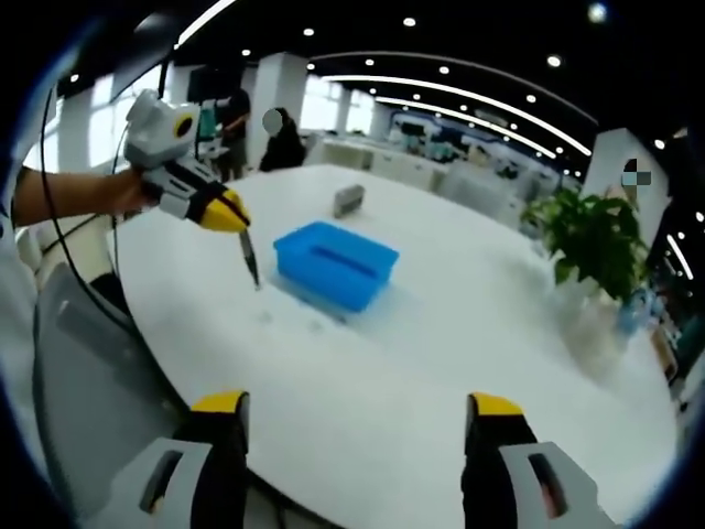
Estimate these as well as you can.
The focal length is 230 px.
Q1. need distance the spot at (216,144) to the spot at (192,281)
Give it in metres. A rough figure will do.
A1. Roughly 2.13 metres.

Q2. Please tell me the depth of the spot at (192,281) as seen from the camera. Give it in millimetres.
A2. Depth: 312 millimetres.

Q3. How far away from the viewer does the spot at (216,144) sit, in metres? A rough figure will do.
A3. Its depth is about 1.65 metres.

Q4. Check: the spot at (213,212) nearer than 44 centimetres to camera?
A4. Yes.

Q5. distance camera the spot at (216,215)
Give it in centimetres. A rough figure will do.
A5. Approximately 19 centimetres.

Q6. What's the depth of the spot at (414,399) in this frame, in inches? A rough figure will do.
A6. About 9 inches.

